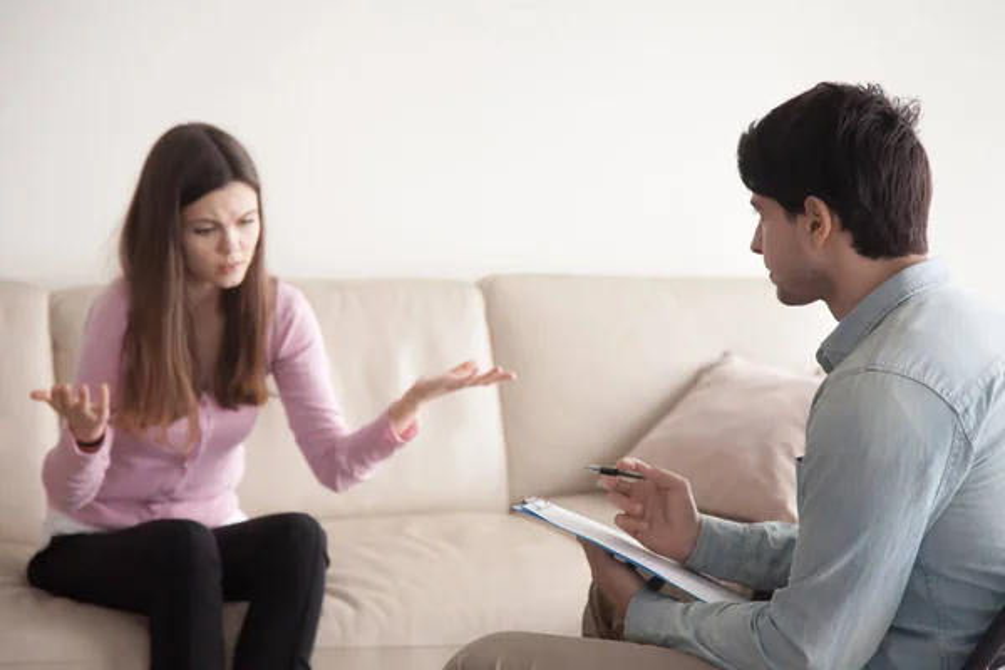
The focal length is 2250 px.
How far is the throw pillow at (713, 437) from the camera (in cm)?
380.2
